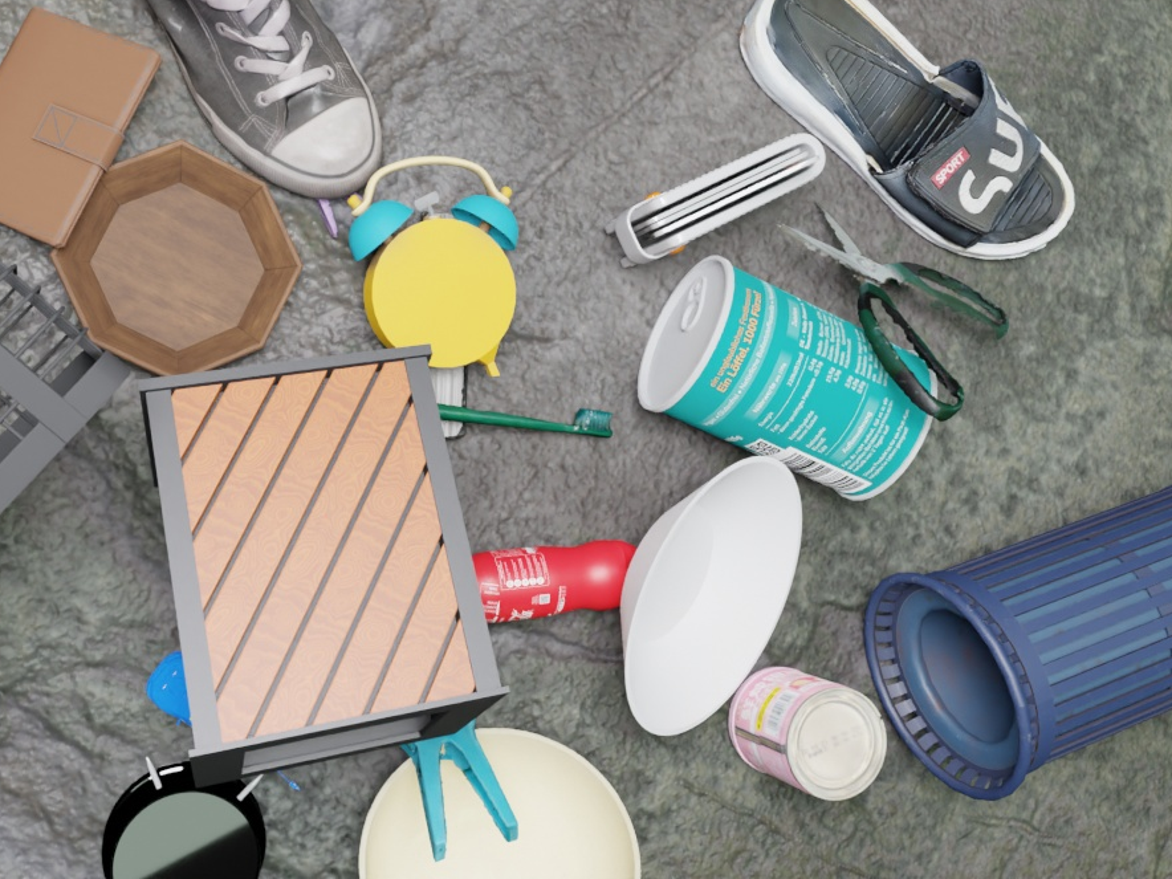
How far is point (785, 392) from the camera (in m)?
0.684
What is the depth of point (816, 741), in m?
0.707
